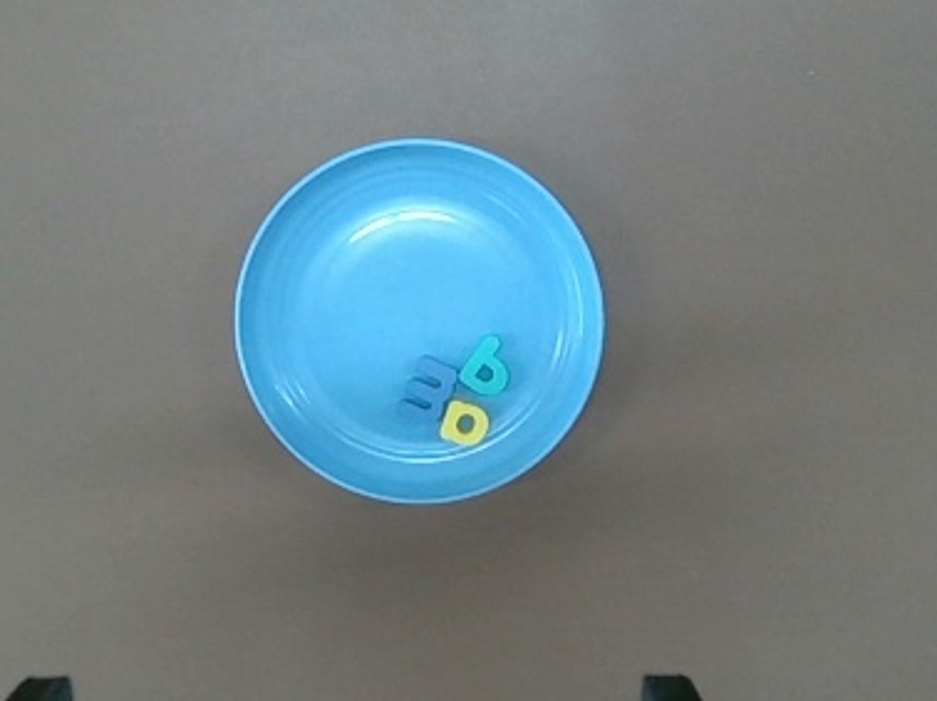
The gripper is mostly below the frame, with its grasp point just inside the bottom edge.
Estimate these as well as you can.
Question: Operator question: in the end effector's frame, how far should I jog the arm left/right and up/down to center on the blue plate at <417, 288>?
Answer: right 7 millimeters, up 56 millimeters

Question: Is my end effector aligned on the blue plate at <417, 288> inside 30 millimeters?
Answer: no

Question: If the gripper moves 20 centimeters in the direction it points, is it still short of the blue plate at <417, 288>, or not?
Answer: yes

